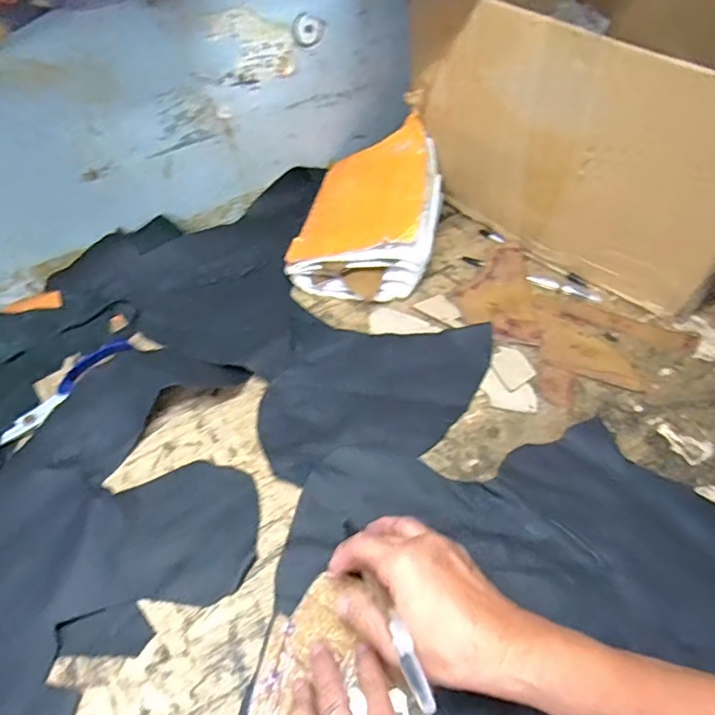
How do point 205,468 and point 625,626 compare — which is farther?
point 205,468

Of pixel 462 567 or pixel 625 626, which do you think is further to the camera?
pixel 625 626

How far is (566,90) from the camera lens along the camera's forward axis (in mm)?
479

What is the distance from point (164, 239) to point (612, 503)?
20.54 inches

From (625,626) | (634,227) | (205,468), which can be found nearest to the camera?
(625,626)

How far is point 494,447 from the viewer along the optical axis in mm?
464

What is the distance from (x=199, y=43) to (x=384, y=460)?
17.08 inches

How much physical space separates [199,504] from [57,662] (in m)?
0.132

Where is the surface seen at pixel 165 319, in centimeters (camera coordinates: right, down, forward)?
(-19.3, -3.9, 56.2)

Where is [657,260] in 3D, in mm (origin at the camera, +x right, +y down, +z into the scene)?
(284, -92, 529)

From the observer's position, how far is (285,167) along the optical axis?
67.6cm

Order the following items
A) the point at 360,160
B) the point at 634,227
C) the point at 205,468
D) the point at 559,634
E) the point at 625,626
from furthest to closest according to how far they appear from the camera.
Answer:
the point at 360,160 > the point at 634,227 > the point at 205,468 > the point at 625,626 > the point at 559,634

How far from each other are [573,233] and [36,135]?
1.726 ft

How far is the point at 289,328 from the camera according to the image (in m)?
0.555

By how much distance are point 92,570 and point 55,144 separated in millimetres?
388

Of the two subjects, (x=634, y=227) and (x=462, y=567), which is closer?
(x=462, y=567)

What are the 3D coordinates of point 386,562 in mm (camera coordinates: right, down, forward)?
(17, 118, 322)

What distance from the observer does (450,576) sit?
31.3 cm

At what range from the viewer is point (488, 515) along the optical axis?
16.44 inches

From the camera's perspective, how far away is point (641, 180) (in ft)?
1.603

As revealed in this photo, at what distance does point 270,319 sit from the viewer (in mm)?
559

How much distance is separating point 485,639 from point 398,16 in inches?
24.46

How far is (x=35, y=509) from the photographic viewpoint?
0.427 m
